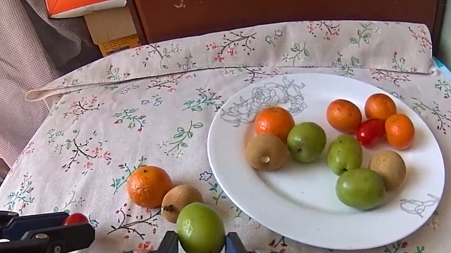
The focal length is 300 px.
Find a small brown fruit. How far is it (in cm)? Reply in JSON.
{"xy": [182, 195], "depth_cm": 19.9}
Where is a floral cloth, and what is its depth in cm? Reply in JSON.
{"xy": [145, 104], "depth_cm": 32.8}
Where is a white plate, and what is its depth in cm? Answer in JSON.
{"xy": [294, 200], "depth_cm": 19.8}
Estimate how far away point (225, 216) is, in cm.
20.8
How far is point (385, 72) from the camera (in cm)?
30.6
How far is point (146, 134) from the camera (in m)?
0.289
